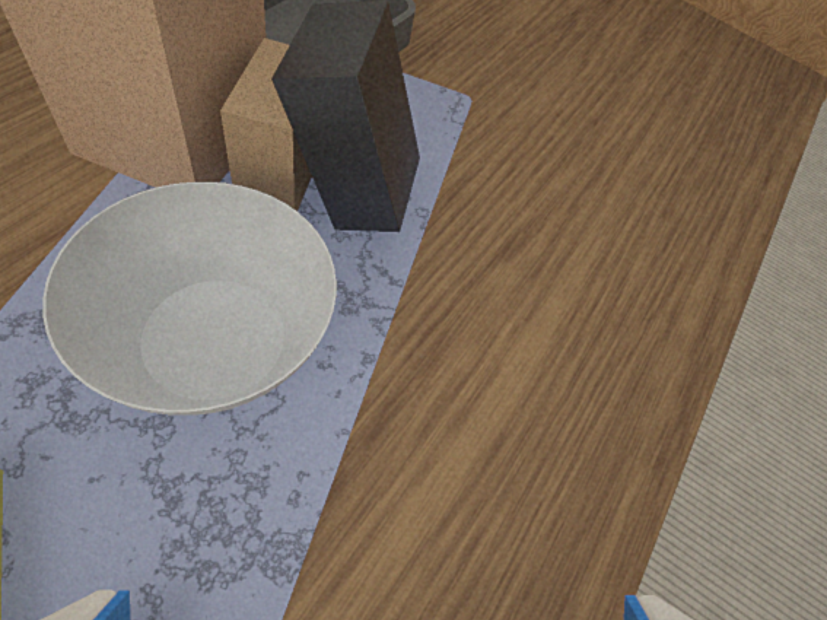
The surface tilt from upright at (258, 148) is 0 degrees.
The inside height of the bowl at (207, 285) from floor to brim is 6 cm.
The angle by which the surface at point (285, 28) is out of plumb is 90 degrees.
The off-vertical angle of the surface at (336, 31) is 71 degrees.
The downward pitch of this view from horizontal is 58 degrees.
